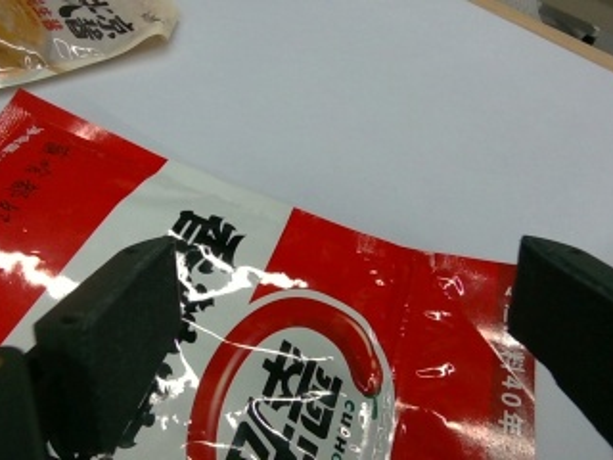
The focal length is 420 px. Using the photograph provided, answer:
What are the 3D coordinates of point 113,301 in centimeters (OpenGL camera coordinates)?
(-3.2, -1.2, -6.9)

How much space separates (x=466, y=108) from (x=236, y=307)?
193mm

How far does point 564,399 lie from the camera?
154 millimetres

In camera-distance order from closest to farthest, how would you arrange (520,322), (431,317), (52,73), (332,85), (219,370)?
(520,322)
(219,370)
(431,317)
(52,73)
(332,85)

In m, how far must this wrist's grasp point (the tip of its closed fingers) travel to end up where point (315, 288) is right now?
0.047

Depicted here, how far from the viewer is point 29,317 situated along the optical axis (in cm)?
12.1

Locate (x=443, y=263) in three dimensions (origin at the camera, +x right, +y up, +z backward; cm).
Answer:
(5.6, -1.4, -16.9)

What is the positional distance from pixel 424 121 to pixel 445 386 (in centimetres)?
15.3

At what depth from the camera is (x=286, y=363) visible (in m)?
0.138

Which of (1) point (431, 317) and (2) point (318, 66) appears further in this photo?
(2) point (318, 66)

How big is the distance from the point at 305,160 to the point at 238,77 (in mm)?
69

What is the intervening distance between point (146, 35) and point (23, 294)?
163 millimetres

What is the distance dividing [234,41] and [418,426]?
0.745 feet

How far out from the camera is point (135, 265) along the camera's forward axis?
0.079 m

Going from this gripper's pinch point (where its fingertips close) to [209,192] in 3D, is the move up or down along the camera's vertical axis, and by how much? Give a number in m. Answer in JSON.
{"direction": "up", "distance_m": 0.022}

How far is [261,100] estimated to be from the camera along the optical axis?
0.730 feet

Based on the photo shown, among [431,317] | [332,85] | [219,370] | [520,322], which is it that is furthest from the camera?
[332,85]

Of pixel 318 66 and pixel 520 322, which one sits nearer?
pixel 520 322

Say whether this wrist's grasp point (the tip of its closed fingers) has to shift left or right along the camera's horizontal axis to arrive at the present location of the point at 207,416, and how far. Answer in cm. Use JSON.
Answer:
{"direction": "left", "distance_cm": 3.9}

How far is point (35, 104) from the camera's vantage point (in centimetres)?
17.2

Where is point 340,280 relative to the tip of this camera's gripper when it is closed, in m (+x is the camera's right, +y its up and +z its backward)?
(0.003, -0.013, -0.048)

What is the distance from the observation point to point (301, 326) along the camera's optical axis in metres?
0.147

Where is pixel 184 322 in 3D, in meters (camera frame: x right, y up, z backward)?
(-0.040, -0.031, -0.138)

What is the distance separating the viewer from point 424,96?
25.3cm

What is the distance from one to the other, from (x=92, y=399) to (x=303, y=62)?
0.229m

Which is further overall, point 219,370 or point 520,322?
point 219,370

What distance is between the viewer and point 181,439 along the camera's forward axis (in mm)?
120
